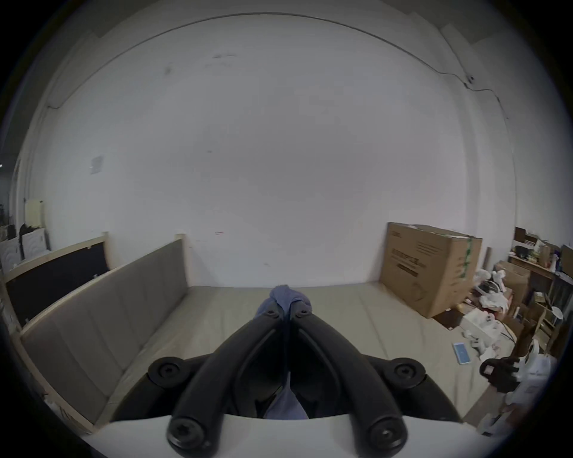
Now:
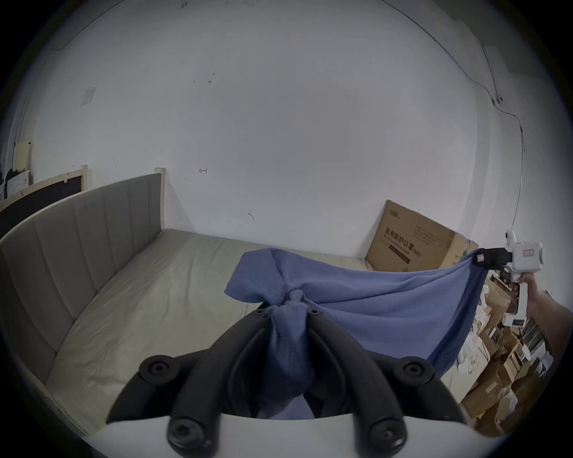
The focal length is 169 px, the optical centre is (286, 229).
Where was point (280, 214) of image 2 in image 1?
[293, 259]
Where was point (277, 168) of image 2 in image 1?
[283, 219]
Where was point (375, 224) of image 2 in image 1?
[381, 248]
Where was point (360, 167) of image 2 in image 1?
[355, 200]
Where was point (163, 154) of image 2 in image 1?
[180, 220]
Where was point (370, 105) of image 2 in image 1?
[352, 140]
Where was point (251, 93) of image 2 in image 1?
[246, 156]
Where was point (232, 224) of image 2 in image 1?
[252, 275]
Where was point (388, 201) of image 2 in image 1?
[389, 223]
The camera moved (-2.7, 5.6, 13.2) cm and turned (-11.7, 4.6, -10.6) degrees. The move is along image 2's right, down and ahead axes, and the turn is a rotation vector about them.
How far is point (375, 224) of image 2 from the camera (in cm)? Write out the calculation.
In image 1: (381, 248)
Lens distortion: too large to triangulate
Estimated depth: about 118.3 cm
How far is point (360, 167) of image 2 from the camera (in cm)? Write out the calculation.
In image 1: (355, 200)
Lens distortion: too large to triangulate
Estimated depth: about 100.0 cm
